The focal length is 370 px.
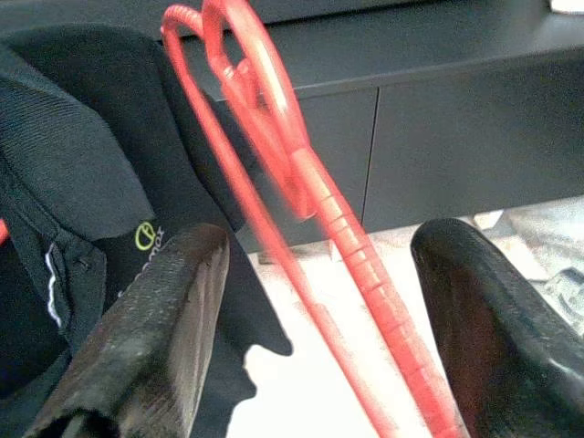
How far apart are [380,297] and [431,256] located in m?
0.02

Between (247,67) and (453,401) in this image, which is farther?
(247,67)

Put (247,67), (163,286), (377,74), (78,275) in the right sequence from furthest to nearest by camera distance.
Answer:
(377,74) > (78,275) > (247,67) > (163,286)

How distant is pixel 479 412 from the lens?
7.2cm

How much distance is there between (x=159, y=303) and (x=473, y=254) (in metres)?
0.06

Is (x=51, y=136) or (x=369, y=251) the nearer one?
(x=369, y=251)

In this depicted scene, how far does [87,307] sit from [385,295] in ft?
0.74

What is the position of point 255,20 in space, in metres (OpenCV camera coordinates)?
(-0.011, -0.054, 0.099)

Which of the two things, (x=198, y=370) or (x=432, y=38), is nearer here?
(x=198, y=370)

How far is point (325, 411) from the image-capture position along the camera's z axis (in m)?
0.72

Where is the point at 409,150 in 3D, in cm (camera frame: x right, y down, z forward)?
(16.4, -10.0, 53.5)

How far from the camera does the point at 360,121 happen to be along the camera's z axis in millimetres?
478

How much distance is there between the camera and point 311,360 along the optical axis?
77.8 cm

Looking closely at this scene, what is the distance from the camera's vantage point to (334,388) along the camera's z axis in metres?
0.74

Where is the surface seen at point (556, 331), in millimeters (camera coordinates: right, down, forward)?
(41, 18, 58)

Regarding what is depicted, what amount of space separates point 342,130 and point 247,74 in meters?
0.37

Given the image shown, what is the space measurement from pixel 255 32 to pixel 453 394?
0.10 m

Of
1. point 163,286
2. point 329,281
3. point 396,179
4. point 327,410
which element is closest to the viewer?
point 163,286

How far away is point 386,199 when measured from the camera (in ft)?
2.04

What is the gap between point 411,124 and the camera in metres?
0.50

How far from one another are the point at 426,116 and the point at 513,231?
0.61 m

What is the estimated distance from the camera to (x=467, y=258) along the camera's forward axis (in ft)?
0.25

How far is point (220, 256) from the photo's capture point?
0.09 meters
